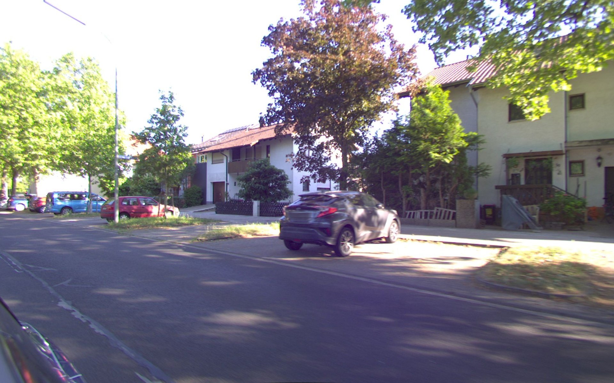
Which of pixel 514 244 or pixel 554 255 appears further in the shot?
pixel 514 244

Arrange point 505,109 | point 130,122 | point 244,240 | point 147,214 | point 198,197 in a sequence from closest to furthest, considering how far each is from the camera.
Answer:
point 244,240, point 505,109, point 147,214, point 198,197, point 130,122

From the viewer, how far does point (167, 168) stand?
16.4 m

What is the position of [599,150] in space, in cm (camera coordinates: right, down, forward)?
(1277, -167, 1371)

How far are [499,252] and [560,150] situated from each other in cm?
812

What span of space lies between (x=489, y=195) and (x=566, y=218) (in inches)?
126

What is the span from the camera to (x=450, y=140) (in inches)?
496

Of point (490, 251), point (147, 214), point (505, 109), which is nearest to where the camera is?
point (490, 251)

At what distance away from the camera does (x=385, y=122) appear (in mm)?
15154

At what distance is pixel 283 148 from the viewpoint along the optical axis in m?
26.4

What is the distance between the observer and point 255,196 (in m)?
21.9

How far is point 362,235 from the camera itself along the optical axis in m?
7.83

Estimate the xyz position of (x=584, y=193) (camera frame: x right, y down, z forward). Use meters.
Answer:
(12.40, 0.13, 14.00)

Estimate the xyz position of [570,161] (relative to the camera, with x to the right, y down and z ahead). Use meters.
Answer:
(12.07, -1.26, 14.34)

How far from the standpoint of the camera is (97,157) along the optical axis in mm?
25307

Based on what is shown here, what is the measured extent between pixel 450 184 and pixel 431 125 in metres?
3.37

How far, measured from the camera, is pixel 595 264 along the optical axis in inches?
231

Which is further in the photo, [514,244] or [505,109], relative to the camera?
[505,109]

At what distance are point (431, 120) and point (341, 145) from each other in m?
5.45

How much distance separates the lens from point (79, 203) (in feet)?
77.9

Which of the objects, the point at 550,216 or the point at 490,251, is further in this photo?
the point at 550,216

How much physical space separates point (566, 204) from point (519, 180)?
7.63 feet

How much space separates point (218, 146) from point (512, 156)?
24.9 m
